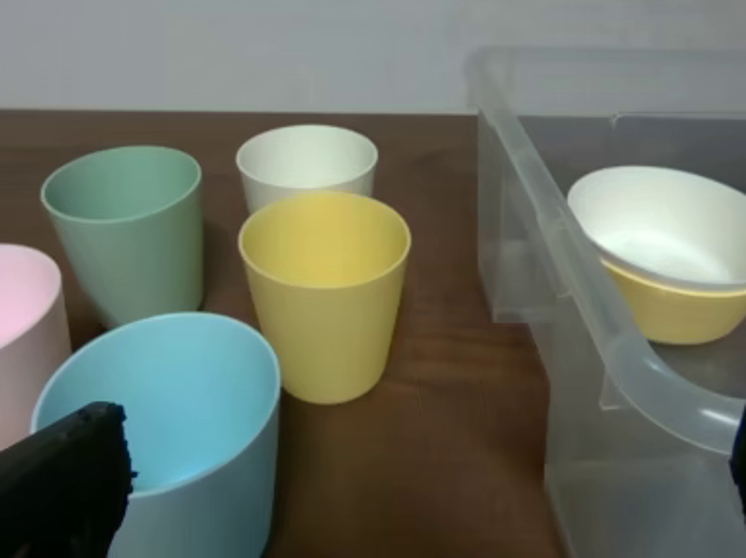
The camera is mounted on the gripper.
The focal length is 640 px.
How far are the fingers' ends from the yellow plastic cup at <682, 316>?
26.0 centimeters.
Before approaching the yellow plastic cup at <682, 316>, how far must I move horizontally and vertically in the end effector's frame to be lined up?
Right: 13.2 centimeters and down: 11.7 centimeters.
